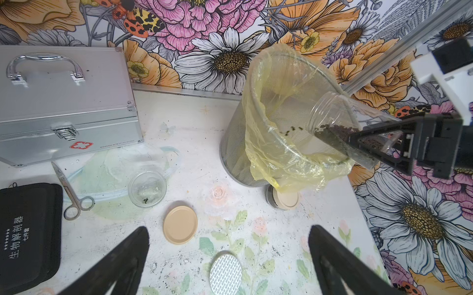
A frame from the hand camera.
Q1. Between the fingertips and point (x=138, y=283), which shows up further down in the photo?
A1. point (x=138, y=283)

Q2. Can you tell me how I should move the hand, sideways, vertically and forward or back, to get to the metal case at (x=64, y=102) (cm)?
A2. left 29.6 centimetres, up 1.5 centimetres, forward 23.0 centimetres

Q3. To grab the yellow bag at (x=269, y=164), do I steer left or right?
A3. right

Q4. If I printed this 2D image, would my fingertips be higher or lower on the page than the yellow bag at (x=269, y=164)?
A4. lower

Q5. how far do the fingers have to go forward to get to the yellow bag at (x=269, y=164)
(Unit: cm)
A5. 18.5 centimetres

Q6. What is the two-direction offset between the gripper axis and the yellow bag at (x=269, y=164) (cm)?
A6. right 6.7 centimetres, down 7.7 centimetres

